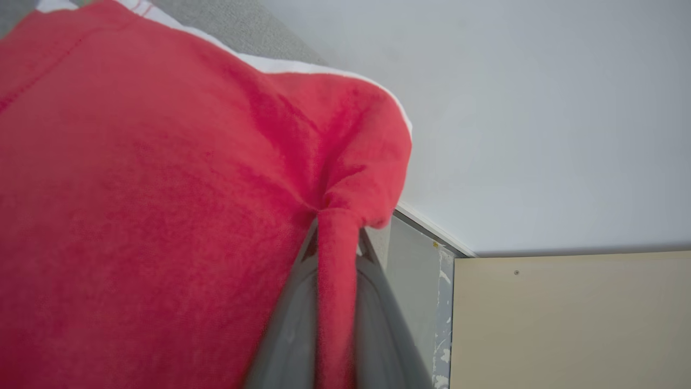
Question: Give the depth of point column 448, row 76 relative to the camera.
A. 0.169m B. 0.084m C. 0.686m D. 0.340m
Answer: D

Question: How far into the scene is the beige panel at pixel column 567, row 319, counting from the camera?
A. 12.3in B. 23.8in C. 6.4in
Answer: B

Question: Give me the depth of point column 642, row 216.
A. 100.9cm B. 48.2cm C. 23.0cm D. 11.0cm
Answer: B

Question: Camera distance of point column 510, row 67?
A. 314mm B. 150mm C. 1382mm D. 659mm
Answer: A

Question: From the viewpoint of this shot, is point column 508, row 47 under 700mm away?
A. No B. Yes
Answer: B

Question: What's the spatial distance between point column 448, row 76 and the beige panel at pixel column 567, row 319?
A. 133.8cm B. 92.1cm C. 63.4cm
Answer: C

